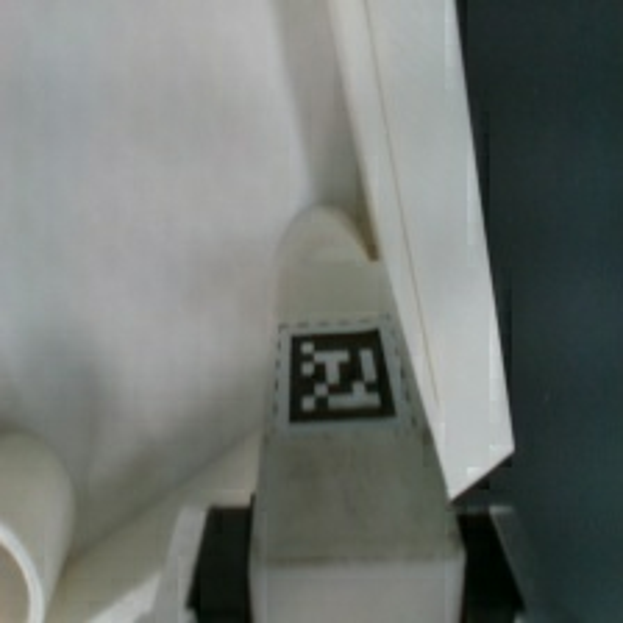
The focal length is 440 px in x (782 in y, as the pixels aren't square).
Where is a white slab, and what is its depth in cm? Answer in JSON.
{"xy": [401, 59], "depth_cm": 11.2}
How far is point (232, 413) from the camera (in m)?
0.161
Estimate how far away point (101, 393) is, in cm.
15.4
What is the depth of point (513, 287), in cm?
16.1
